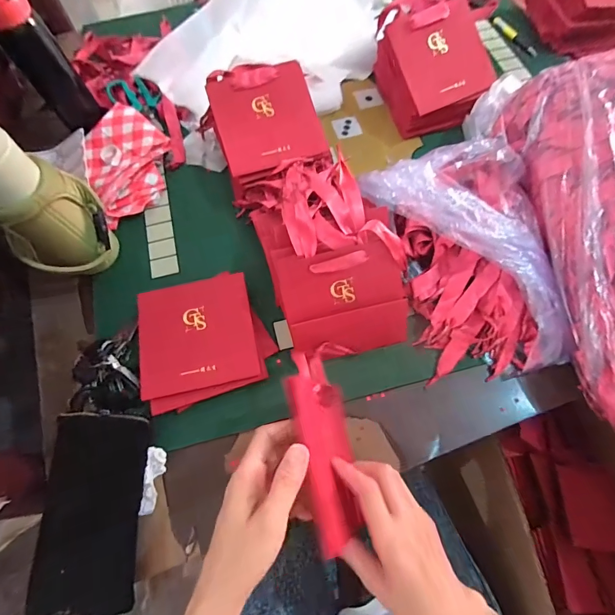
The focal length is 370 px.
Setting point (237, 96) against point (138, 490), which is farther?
point (237, 96)

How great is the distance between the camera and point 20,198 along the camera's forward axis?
384 millimetres

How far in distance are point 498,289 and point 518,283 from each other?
0.90 inches

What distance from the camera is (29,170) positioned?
1.277 feet

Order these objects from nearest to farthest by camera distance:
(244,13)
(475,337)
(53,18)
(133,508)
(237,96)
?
(133,508)
(475,337)
(237,96)
(244,13)
(53,18)

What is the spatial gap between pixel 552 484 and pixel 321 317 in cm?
63.2

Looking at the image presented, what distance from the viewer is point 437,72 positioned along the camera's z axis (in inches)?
22.03

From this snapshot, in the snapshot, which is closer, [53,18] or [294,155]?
[294,155]

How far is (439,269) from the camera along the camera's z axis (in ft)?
1.537

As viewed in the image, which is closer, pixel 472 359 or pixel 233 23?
pixel 472 359

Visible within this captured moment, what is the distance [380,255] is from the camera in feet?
1.352

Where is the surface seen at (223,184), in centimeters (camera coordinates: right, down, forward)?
(-13.2, -19.2, 58.0)

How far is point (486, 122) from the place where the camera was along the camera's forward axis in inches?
20.78

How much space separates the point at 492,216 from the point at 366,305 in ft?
0.592

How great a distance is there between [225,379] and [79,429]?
6.71 inches

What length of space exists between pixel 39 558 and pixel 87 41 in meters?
0.827

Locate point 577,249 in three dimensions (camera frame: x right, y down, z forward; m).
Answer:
(0.304, -0.065, 0.417)

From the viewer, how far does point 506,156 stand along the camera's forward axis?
0.455 meters

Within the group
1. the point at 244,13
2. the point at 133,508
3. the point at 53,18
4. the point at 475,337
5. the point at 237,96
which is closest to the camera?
the point at 133,508

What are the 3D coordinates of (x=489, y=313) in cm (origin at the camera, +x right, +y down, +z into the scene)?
(21.8, 0.7, 44.2)

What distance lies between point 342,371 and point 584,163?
38.0 centimetres

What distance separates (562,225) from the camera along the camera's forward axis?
1.415 feet

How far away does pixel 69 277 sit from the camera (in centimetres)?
51.9
